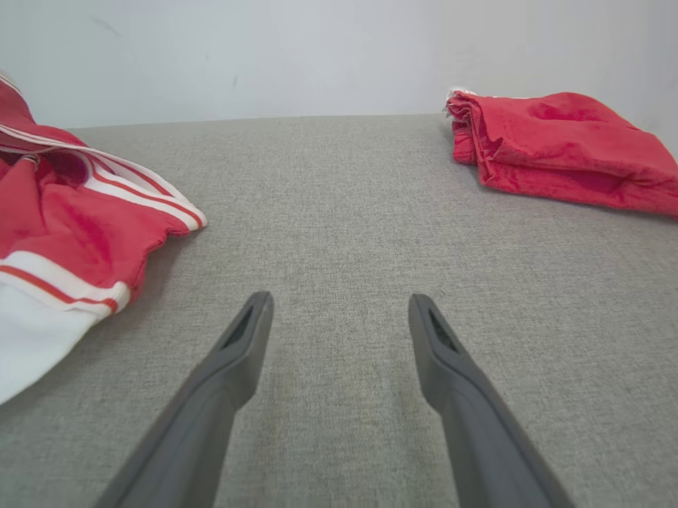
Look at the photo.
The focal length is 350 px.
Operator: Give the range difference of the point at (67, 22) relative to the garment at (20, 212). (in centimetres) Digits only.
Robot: 31.2
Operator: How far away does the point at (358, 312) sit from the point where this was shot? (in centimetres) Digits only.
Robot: 15.9
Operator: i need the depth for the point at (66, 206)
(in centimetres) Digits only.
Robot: 17.8
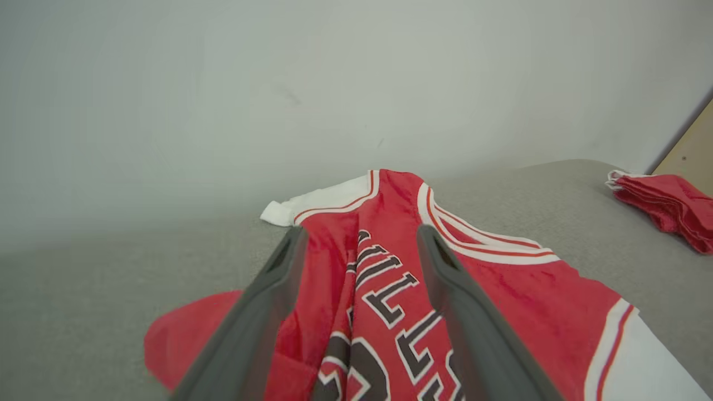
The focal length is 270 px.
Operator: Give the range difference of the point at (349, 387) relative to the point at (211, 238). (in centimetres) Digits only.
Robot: -12.0
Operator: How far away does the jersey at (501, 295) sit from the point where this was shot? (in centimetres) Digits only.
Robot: 22.7
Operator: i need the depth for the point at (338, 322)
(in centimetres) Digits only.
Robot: 19.4
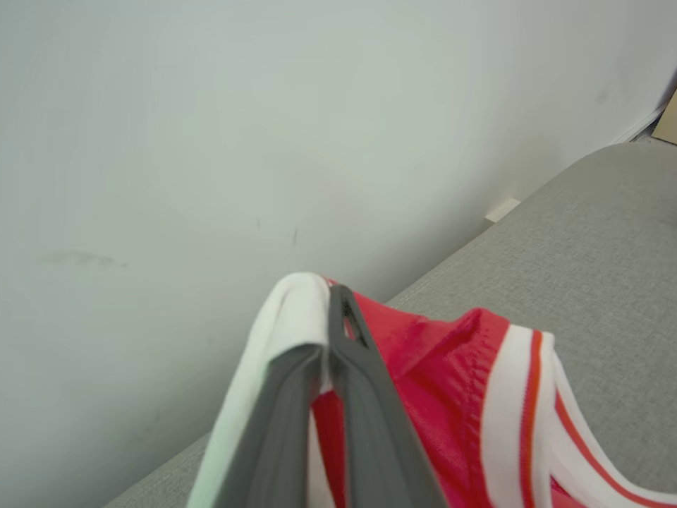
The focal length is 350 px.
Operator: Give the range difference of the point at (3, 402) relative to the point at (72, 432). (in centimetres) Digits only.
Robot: -5.1
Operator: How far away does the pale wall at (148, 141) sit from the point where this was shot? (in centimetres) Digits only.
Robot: 22.4
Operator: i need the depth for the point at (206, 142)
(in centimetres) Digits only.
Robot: 24.7
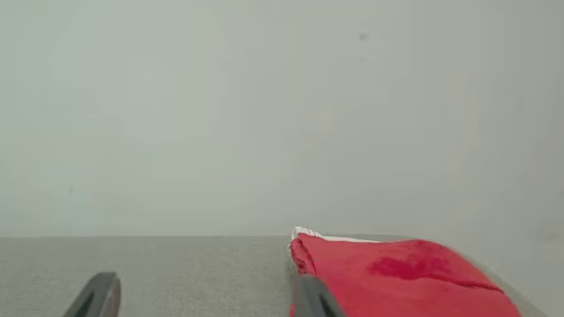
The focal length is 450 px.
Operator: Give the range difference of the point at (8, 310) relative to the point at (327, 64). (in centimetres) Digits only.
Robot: -34.8
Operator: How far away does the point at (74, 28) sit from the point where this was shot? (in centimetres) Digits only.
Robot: 54.7
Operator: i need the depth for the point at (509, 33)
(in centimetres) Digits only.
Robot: 65.8
